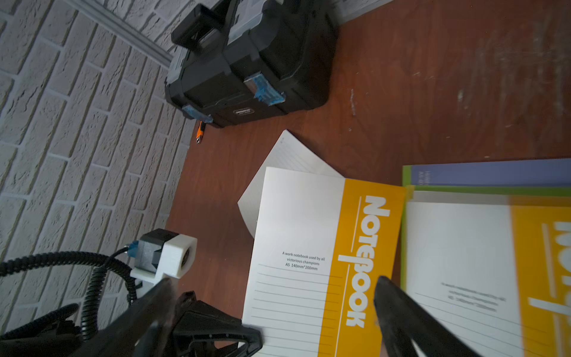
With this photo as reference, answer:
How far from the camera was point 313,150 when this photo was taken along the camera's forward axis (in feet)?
1.27

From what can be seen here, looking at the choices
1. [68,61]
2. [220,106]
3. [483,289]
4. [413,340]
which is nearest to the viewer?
[413,340]

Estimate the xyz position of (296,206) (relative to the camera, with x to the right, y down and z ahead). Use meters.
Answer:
(0.021, 0.030, 0.202)

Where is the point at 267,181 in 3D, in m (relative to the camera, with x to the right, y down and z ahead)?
(-0.009, 0.006, 0.207)

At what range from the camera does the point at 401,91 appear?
1.004 ft

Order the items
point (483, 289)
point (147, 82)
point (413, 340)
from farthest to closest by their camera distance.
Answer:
point (147, 82), point (483, 289), point (413, 340)

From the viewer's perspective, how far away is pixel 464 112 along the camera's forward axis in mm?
250

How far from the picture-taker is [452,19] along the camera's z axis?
0.29 m

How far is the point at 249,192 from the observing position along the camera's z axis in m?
0.47

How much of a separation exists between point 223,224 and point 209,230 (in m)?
0.06

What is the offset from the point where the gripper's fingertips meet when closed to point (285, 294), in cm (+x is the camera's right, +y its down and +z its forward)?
(0.9, 6.2, 10.7)

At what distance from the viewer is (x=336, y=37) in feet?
1.34

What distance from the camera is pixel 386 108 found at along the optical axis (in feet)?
1.03

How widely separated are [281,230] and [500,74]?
0.31m

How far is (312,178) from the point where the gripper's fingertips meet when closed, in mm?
120

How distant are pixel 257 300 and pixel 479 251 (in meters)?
0.23

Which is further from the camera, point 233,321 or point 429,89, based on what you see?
point 429,89

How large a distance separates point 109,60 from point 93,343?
0.82 meters

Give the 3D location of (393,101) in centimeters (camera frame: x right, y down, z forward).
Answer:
(18.3, -10.7, 31.0)

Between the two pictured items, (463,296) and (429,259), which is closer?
(463,296)

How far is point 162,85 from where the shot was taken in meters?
0.74

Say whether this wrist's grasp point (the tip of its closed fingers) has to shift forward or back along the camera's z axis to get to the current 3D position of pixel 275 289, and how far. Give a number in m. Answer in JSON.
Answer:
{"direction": "forward", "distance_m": 0.108}

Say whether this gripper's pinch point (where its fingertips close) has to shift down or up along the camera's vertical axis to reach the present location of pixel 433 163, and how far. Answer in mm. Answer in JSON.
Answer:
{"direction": "up", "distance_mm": 65}

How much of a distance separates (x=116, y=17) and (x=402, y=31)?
797mm

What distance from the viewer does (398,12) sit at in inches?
13.52

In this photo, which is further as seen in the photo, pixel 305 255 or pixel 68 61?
pixel 68 61

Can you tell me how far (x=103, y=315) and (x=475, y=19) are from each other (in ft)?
3.59
